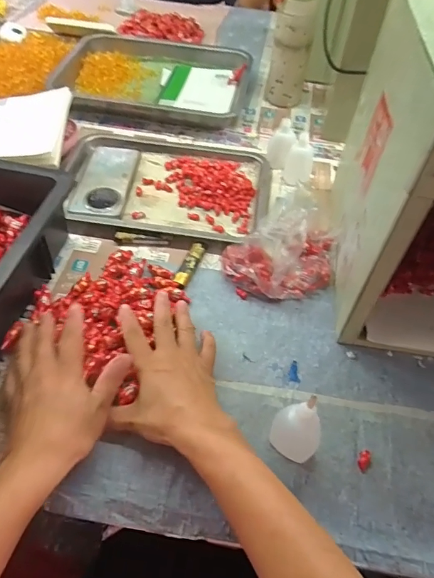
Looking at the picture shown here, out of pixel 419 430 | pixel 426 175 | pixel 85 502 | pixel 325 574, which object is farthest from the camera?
pixel 419 430

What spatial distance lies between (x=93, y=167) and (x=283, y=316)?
1.208 ft

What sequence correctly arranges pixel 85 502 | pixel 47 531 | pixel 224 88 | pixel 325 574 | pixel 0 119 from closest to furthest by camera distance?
1. pixel 325 574
2. pixel 85 502
3. pixel 0 119
4. pixel 224 88
5. pixel 47 531

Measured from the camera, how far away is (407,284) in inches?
20.85

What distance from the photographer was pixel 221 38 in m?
0.974

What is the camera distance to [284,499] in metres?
0.324

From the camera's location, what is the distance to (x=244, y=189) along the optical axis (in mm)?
641

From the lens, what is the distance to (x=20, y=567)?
92.1 cm

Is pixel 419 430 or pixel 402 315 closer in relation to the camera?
pixel 419 430

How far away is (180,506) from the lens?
37.7cm

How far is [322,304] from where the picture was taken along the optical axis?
1.735 feet

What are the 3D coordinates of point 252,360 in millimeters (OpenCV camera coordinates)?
(39, 80, 472)

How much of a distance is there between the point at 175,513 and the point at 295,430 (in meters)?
0.128

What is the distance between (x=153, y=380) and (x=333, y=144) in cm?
54.9

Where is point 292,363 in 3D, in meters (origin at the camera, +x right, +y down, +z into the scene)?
(0.084, 0.083, 0.474)

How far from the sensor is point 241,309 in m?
0.515

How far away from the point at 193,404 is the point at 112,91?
2.194 ft

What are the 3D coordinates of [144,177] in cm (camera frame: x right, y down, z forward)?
(-11.1, -17.1, 65.1)

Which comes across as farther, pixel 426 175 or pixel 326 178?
pixel 326 178

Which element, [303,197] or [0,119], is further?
[0,119]

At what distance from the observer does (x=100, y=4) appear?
1.067 metres

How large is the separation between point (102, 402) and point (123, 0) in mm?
999

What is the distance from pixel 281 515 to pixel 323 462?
0.357 feet
